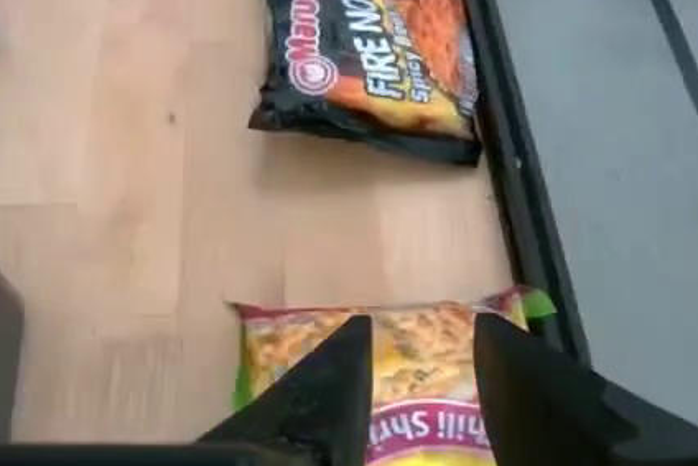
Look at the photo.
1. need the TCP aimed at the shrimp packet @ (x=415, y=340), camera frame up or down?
Going by the hand-eye camera, the hand must shift toward the shrimp packet @ (x=415, y=340) down.
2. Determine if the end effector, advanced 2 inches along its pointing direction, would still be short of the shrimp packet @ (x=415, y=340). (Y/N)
Y
